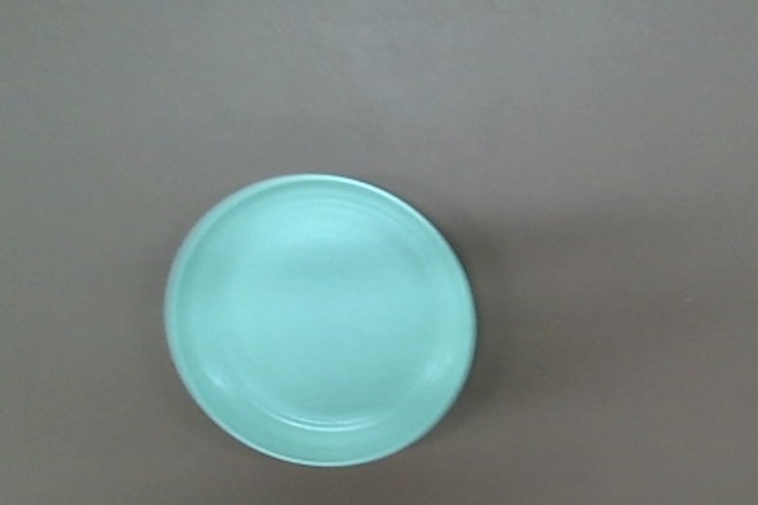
**Question:** Quick check: the green plate wider than 10 inches? True or false?
**Answer:** false

**Question:** Find the distance between the green plate and the camera. Reply in plain English.
**Answer:** About 19.1 inches.

